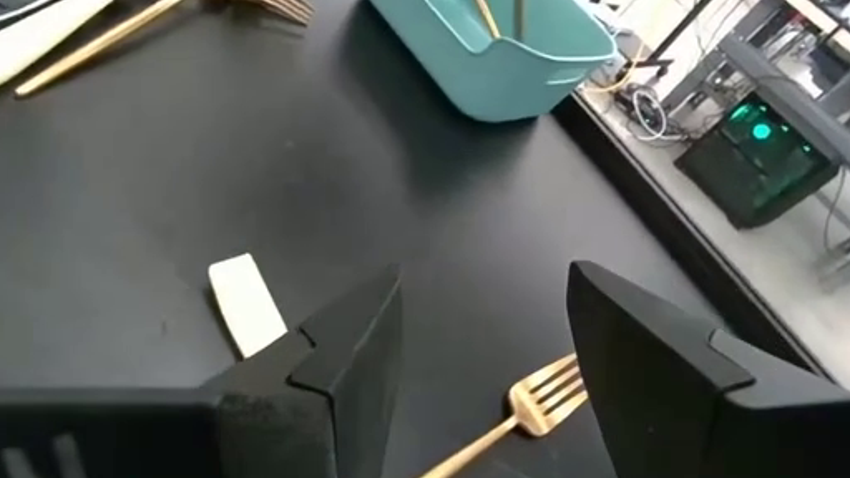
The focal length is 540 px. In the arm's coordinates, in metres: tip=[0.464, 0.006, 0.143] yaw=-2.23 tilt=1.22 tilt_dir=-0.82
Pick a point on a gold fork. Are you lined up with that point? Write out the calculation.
Gold fork: pixel (518, 405)
Going straight down, the gripper lands: below the picture
Gap right in the picture ~ 0.097 m
Gap up in the picture ~ 0.058 m
Picture right, in the arm's axes = (cos(yaw), sin(yaw)) = (cos(-2.23), sin(-2.23)) = (-0.612, -0.790)
Picture up, in the arm's axes = (-sin(yaw), cos(yaw)) = (0.790, -0.612)
Move = gap right * picture right + gap up * picture up = 0.097 * (-0.612, -0.790) + 0.058 * (0.790, -0.612) = (-0.014, -0.112) m
Goal = tip + move = (0.464, 0.006) + (-0.014, -0.112) = (0.450, -0.106) m
Length of the move = sqrt((-0.014)**2 + (-0.112)**2) = 0.113 m
Lined up (within 0.02 m)? 0.113 >= 0.02, so no
